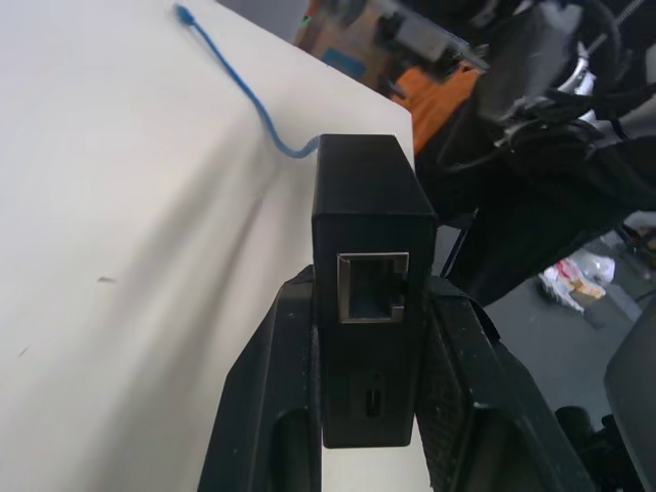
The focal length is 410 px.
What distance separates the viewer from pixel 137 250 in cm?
19.9

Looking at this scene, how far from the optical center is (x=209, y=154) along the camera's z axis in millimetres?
283

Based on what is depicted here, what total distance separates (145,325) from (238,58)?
0.334 meters

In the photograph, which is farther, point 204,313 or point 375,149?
point 204,313

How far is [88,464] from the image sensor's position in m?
0.129

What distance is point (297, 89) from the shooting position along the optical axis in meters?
0.426

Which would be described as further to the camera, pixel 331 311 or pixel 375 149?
pixel 375 149

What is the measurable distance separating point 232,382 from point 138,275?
0.148 metres

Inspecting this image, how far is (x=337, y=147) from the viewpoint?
0.322ft

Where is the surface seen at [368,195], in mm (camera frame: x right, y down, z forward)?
(7, -10, 74)

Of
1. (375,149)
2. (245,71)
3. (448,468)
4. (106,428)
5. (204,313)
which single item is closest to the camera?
(448,468)

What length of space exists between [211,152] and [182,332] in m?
0.151

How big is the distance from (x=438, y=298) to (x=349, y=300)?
17 mm

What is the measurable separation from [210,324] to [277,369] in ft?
0.450

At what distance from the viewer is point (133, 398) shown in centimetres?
15.0

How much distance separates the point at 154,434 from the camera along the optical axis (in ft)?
0.476

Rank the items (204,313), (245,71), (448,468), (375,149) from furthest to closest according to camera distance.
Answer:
1. (245,71)
2. (204,313)
3. (375,149)
4. (448,468)

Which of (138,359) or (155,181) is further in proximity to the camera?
(155,181)

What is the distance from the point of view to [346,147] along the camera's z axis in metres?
0.098

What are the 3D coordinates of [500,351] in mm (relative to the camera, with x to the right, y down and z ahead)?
(27, 16, 64)

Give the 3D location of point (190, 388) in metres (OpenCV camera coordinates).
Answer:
(-0.056, 0.057, 0.163)

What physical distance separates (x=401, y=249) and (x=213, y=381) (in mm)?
131

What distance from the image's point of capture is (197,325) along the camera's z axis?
0.186 meters
